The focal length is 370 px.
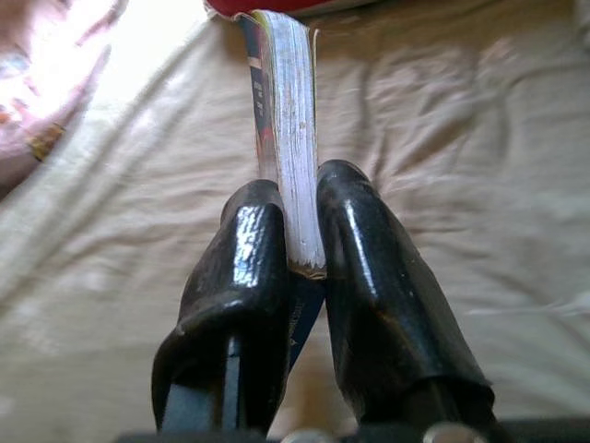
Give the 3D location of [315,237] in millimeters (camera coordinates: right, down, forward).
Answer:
(5, 4, 78)

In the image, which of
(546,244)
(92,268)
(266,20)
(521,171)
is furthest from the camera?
(92,268)

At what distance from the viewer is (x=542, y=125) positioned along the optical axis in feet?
1.242

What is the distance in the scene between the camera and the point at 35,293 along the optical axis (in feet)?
1.530

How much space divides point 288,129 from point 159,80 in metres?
0.680

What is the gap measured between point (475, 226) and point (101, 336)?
1.307 feet

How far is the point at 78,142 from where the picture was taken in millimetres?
642

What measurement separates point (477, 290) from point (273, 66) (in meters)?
0.275

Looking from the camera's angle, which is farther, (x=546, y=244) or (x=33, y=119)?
(x=33, y=119)

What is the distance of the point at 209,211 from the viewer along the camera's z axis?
0.453m

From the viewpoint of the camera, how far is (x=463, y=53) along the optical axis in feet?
1.573

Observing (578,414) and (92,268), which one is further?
(92,268)

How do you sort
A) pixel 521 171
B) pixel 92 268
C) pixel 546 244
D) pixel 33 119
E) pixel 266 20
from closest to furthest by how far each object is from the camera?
pixel 266 20 → pixel 546 244 → pixel 521 171 → pixel 92 268 → pixel 33 119

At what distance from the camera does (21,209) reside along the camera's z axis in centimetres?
57.9

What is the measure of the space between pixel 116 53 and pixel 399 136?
0.691m

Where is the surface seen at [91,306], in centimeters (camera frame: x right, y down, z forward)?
(-23.1, 10.4, 42.7)

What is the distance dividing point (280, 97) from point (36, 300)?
0.498 m

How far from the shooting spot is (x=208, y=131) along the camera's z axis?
55.3 cm

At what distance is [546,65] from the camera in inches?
16.61

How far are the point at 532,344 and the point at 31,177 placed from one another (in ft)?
2.382

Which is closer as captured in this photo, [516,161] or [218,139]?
[516,161]

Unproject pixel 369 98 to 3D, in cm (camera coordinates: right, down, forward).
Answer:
(10.3, -15.7, 48.6)

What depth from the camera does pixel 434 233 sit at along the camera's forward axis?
346 mm
